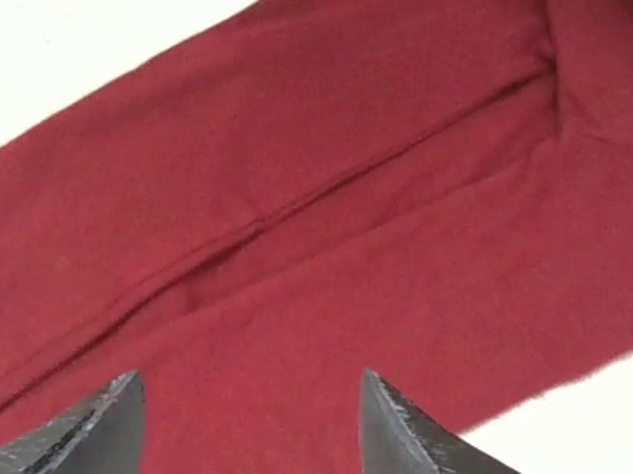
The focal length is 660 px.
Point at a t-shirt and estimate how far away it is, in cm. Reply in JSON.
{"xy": [358, 230], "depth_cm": 32.4}
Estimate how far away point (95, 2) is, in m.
0.360
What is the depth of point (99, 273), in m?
0.334
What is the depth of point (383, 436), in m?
0.111
